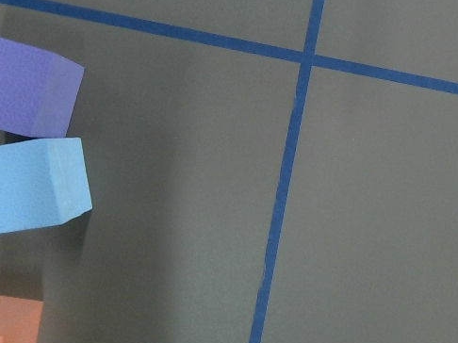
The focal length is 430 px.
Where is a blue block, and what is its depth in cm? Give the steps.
Location: (32, 187)
Endpoints: (27, 140), (39, 228)
Span in the image = sqrt((39 - 27)^2 + (228 - 140)^2) = 89 px
Real span ≈ 6.1 cm
Distance = focal length * real span / span in the image = 430 * 6.1 / 89 = 29.5 cm
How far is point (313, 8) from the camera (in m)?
0.38
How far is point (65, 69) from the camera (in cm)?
32.1
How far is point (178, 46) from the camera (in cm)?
36.5
